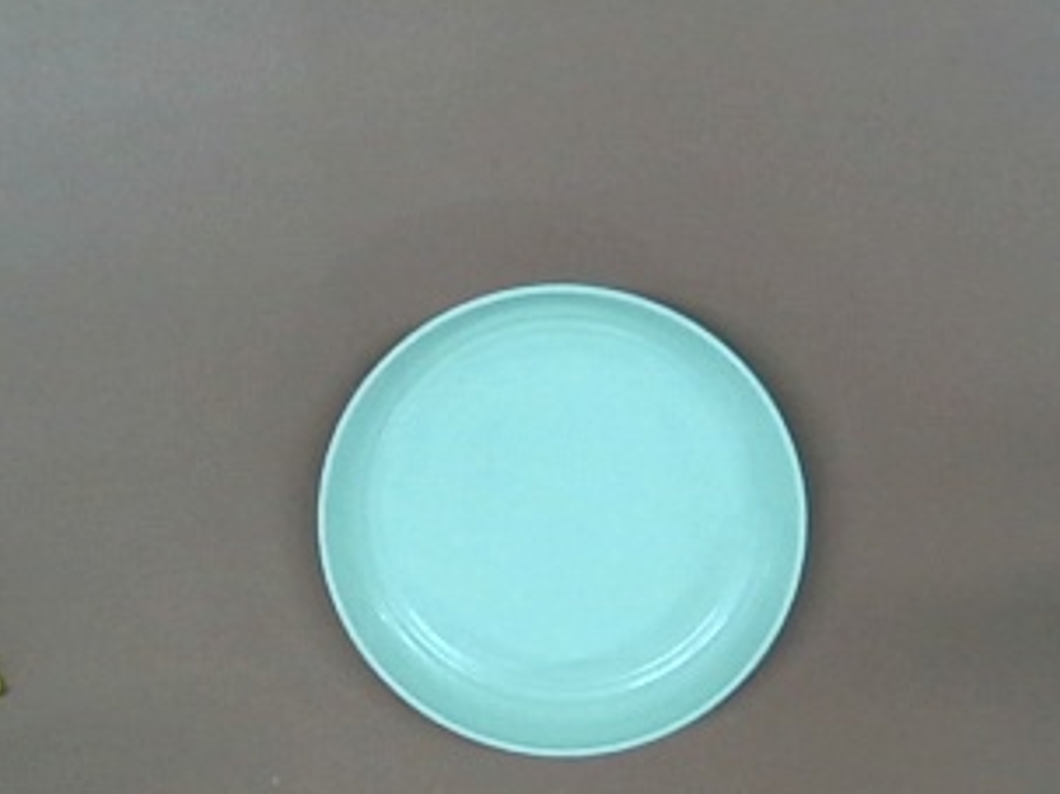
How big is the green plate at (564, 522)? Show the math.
Real size ≈ 19.8 cm
Edges: (348, 628), (777, 414)
Apparent size = √((777 - 348)² + (628 - 414)²) = 479 px
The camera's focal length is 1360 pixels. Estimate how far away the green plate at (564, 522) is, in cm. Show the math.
Distance = focal length × real size / apparent size = 1360 × 19.8 / 479 = 56.2 cm
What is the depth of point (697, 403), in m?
0.556
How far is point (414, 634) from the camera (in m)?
0.576
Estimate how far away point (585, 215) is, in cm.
54.8
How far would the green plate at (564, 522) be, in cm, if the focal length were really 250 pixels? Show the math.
Distance = focal length × real size / apparent size = 250 × 19.8 / 479 = 10.3 cm
